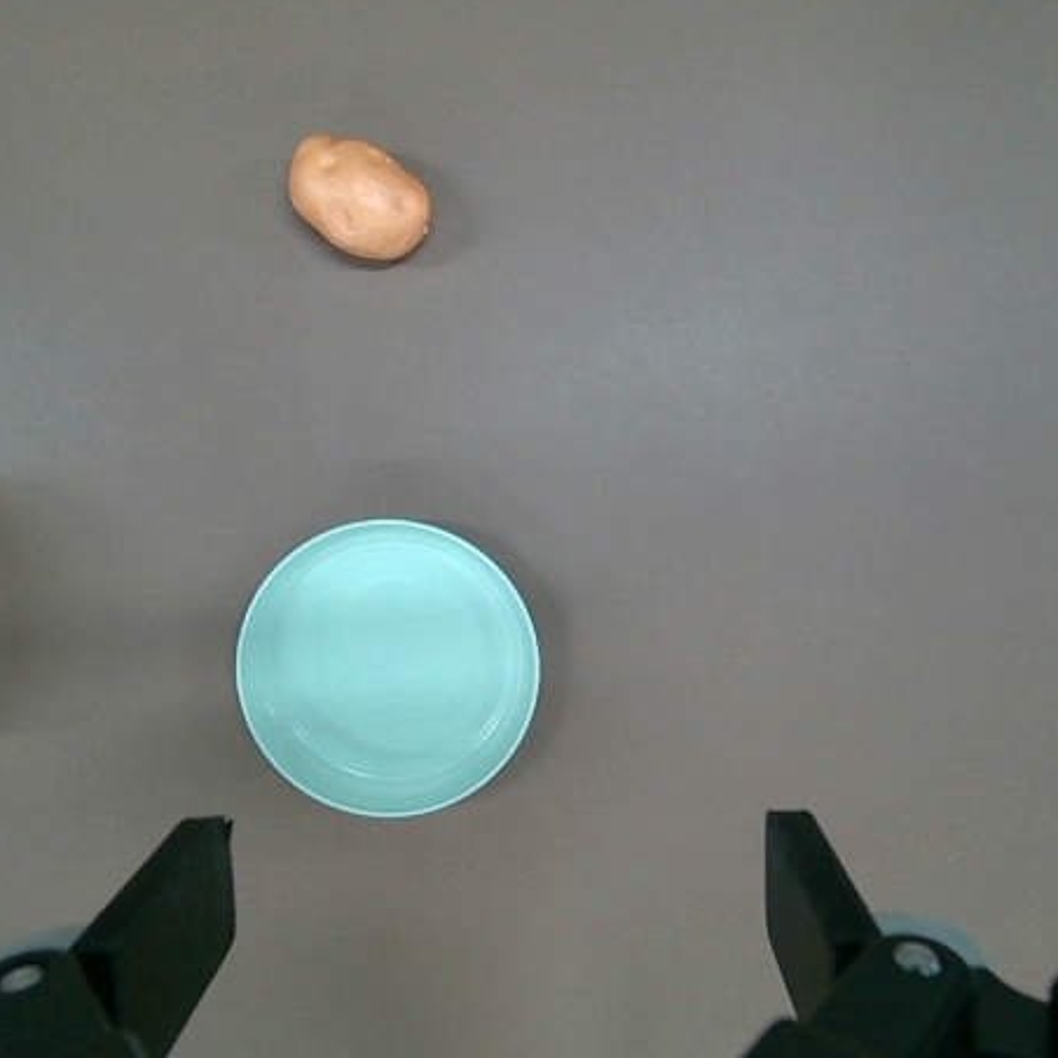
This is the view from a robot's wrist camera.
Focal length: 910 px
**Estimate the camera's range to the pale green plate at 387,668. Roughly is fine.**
Its depth is about 61 cm.

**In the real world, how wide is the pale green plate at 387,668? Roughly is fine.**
roughly 20 cm

